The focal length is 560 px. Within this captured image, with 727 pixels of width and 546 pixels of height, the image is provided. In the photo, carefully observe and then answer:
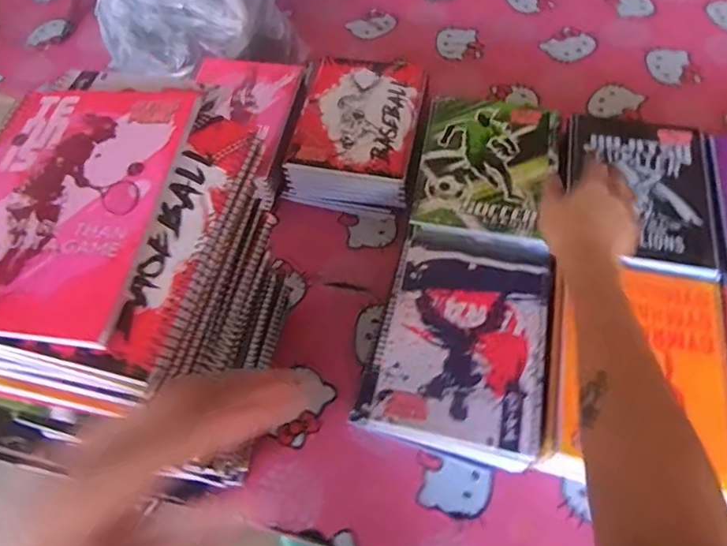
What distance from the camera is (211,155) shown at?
397 millimetres

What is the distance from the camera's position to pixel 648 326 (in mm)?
562

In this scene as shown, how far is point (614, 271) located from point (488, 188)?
0.722 feet

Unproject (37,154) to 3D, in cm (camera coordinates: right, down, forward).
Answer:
(-24.0, -8.8, 39.8)

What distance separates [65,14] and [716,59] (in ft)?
3.803

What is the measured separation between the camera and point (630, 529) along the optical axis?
34.5 cm

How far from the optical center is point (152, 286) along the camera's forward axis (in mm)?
351

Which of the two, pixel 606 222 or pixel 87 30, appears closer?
pixel 606 222

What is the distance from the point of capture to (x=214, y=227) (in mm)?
372

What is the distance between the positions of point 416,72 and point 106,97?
455 millimetres

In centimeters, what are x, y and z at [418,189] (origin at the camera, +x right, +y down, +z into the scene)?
(6.4, -9.9, 65.0)

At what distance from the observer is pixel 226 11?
0.743m

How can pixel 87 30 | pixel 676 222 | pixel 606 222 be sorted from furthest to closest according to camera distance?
pixel 87 30, pixel 676 222, pixel 606 222

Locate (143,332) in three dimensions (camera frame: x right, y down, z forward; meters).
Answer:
(-0.133, 0.034, 0.337)

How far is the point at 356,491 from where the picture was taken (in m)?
0.594

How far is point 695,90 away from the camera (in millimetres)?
815

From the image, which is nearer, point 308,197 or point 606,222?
point 606,222

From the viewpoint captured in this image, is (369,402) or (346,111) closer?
(369,402)

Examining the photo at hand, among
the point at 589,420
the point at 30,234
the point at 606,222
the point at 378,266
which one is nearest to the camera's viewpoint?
the point at 30,234

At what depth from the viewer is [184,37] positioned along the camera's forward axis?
0.760 m

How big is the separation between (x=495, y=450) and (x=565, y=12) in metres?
0.750

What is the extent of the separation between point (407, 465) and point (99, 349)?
367 mm

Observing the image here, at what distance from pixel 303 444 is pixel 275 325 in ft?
0.422
